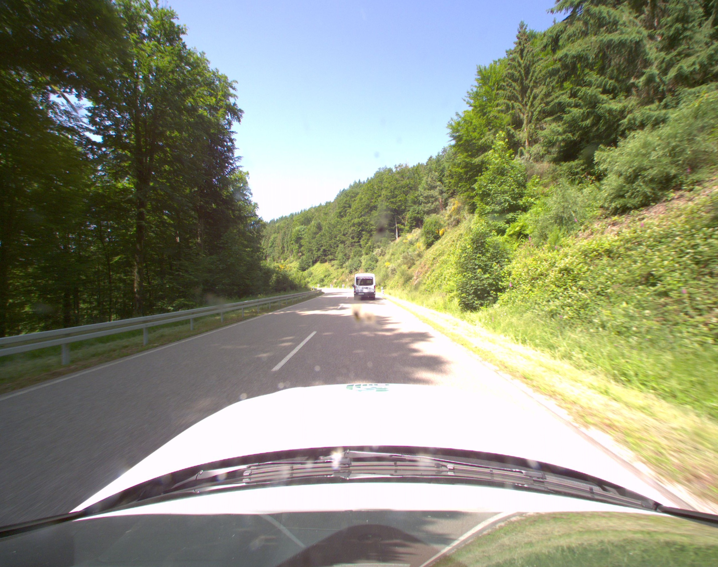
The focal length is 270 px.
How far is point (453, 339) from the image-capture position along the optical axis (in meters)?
7.23

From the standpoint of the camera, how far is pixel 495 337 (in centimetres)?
733

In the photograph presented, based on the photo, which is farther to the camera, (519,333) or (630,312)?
(519,333)

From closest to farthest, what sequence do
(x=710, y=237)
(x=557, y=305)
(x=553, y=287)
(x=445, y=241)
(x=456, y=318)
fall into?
(x=710, y=237)
(x=557, y=305)
(x=553, y=287)
(x=456, y=318)
(x=445, y=241)

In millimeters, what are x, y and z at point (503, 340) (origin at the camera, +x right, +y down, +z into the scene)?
(3745, 1547, 7207)

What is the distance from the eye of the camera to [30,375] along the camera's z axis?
5.03 metres

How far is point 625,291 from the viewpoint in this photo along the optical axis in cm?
681

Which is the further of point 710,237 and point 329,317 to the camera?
point 329,317

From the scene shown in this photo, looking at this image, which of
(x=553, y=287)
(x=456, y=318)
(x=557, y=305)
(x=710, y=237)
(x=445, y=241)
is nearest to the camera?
(x=710, y=237)

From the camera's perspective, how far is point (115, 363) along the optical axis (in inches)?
216

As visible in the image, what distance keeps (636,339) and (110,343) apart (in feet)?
42.0

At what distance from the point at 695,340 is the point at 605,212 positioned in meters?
9.19

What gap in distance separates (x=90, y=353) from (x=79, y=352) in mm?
519

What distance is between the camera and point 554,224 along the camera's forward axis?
1229cm

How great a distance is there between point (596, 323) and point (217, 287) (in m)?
24.4

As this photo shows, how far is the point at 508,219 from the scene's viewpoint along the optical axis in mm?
18100

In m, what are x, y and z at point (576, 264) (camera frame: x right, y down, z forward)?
(7.03, -0.57, 8.87)

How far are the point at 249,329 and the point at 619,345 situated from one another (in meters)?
9.96

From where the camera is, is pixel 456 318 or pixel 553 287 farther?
pixel 456 318

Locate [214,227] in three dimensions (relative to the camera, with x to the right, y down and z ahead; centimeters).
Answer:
(-1837, -664, 3295)

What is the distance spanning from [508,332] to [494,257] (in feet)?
19.0

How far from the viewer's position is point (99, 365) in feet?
17.9

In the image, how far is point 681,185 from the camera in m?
9.06
